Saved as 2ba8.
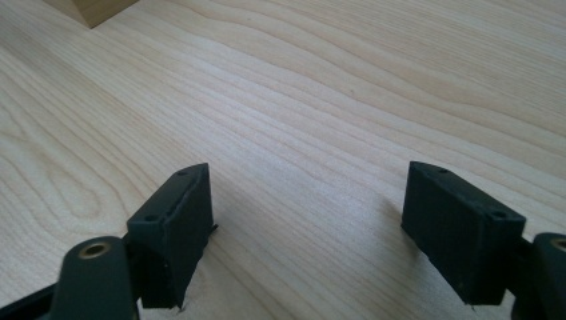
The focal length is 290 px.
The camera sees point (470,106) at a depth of 131 mm.
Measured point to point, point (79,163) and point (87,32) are 87 mm apart.
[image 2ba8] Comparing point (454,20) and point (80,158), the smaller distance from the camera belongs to point (80,158).
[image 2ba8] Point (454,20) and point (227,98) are 135 mm apart.
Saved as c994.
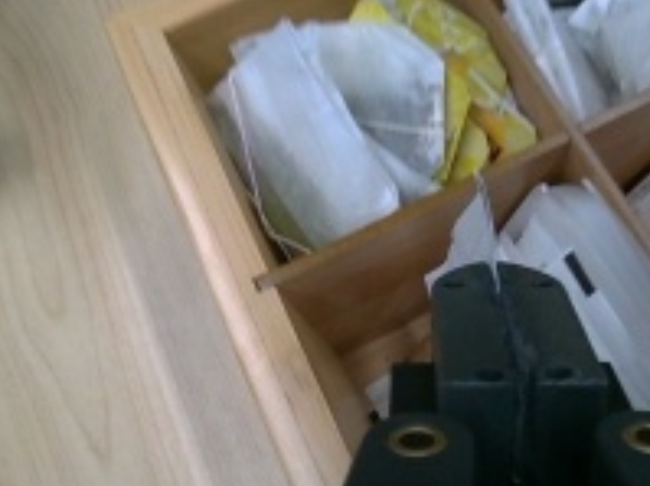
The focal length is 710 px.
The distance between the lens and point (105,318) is 234 mm.
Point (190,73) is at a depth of 182 mm.
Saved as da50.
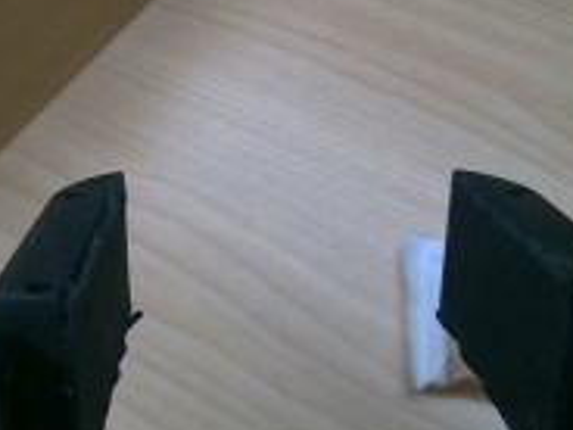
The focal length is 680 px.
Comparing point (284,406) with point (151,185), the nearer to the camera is point (284,406).
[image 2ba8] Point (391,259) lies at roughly 98 mm from the camera.
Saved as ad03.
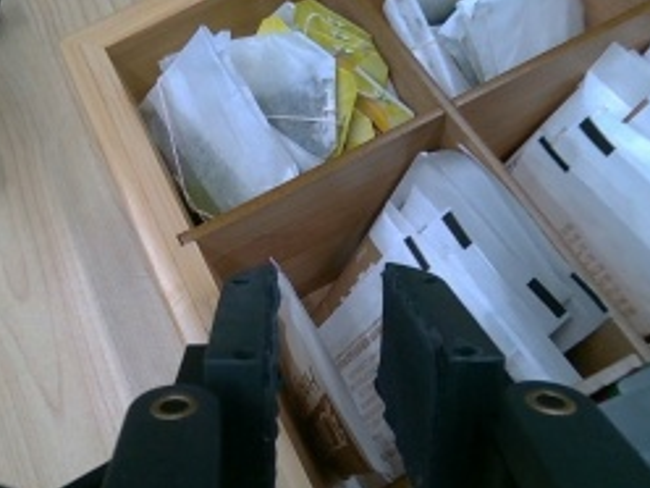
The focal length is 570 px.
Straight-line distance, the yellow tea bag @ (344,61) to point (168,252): 72 mm.
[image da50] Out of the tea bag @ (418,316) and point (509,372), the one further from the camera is the tea bag @ (418,316).
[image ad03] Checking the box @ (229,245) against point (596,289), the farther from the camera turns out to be the box @ (229,245).
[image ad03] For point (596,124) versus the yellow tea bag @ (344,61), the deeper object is the yellow tea bag @ (344,61).
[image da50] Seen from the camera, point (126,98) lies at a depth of 268 mm.
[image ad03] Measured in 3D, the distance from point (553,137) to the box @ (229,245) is 81 mm.
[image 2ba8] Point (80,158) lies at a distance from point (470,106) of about 170 mm.
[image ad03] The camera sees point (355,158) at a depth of 137 mm.
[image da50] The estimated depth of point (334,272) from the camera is 228 mm.
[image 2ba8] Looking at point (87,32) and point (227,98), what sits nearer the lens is point (227,98).
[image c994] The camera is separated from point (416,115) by 162 mm.
